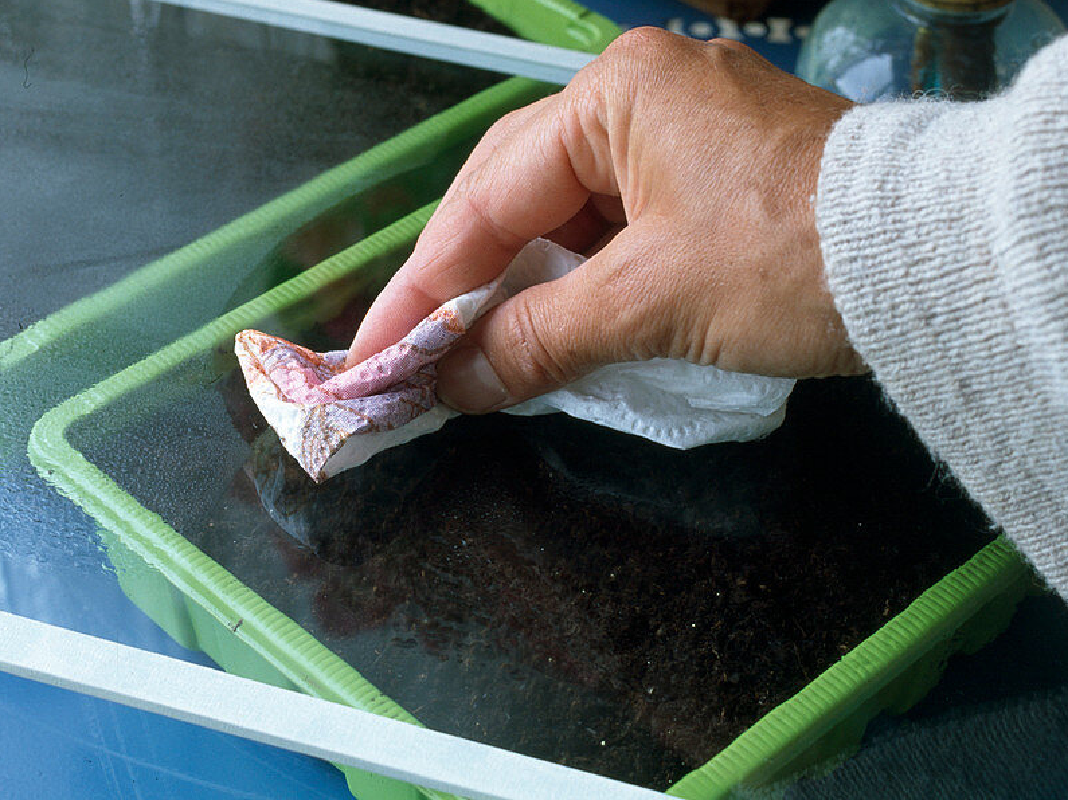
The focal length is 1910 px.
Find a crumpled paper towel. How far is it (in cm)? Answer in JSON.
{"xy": [409, 385], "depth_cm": 51.3}
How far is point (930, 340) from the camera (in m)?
0.443
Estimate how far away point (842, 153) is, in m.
0.456
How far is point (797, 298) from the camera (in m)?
0.464
